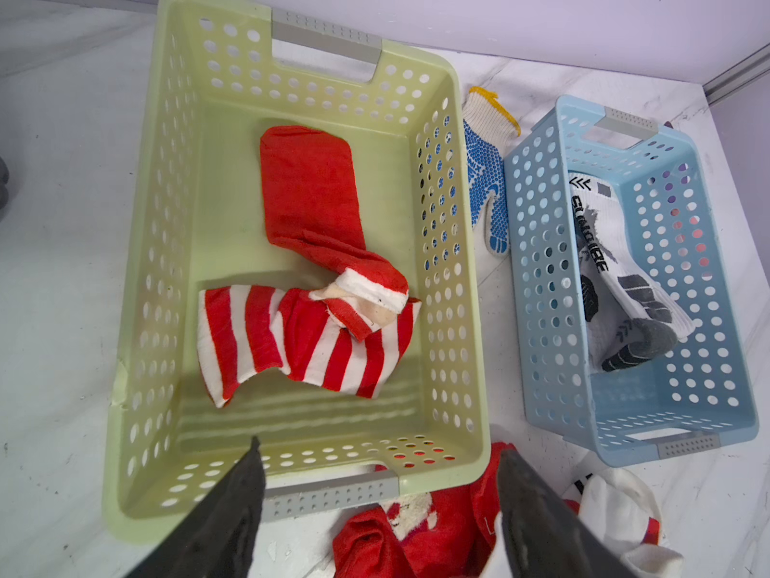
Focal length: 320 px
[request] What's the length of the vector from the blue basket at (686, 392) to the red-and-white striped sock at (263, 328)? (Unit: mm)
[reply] 443 mm
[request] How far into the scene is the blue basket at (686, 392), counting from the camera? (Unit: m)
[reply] 0.355 m
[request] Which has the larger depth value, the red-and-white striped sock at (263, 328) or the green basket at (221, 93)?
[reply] The green basket
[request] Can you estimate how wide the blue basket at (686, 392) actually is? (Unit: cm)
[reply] 22.6 cm
